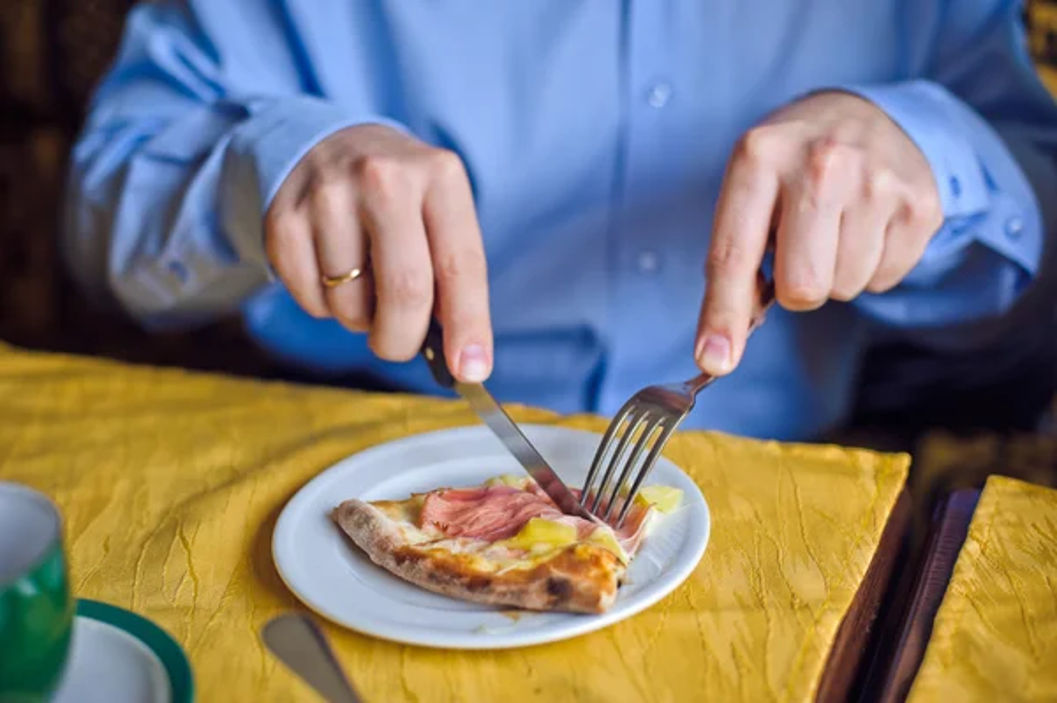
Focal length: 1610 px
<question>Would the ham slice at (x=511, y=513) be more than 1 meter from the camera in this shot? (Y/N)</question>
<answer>N</answer>
